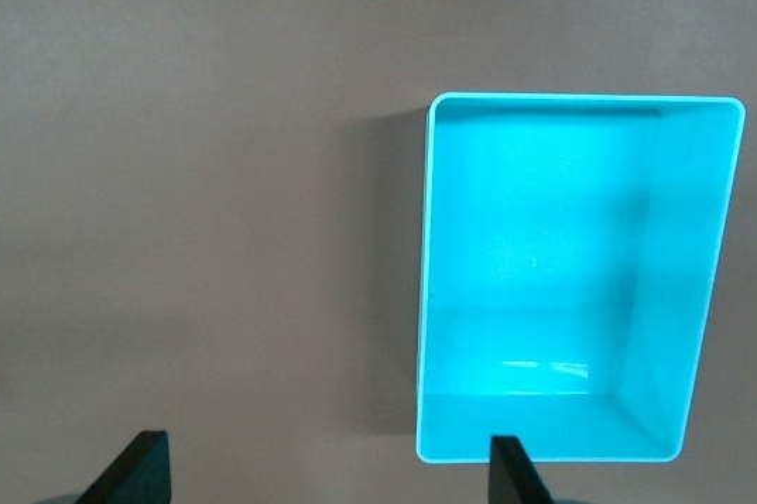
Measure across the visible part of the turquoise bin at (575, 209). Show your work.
True size ~ 25.0 cm
Edges: (422, 273), (712, 285)
Apparent size = sqrt((712 - 422)**2 + (285 - 273)**2) = 290 px
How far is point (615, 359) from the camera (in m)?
0.573
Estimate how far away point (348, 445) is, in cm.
59.6
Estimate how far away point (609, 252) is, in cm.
54.0
